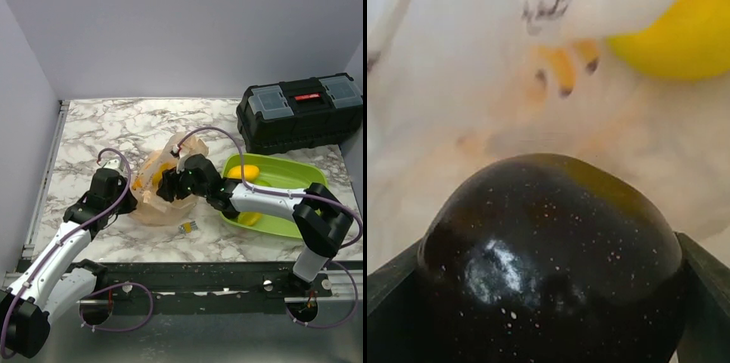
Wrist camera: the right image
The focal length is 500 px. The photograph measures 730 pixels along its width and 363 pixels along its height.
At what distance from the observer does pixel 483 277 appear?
0.340ft

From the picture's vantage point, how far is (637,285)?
105 millimetres

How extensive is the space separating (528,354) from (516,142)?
0.619ft

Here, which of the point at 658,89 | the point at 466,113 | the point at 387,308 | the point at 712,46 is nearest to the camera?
the point at 387,308

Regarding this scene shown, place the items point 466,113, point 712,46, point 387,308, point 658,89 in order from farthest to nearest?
point 466,113 > point 658,89 > point 712,46 > point 387,308

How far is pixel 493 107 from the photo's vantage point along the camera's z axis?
28.7 centimetres

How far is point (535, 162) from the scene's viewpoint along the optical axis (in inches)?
4.83

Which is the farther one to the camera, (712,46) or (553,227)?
(712,46)

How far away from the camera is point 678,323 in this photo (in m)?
0.11

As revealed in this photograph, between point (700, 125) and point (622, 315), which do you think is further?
point (700, 125)

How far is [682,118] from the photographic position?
0.794 feet

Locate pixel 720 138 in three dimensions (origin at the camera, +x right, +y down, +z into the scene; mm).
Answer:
(83, -21, 233)

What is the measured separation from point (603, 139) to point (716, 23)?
8.0 cm

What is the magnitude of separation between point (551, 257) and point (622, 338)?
0.02 m

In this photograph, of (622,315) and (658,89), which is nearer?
(622,315)

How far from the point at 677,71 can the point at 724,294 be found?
0.16m

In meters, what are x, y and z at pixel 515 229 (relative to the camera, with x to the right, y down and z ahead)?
(-0.007, 0.010, 0.106)

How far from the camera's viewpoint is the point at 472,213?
0.11 meters

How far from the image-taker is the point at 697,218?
23.3cm

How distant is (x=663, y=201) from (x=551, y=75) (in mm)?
94

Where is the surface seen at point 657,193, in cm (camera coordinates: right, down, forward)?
(5.4, 0.6, 24.2)

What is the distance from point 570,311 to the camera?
0.327 feet
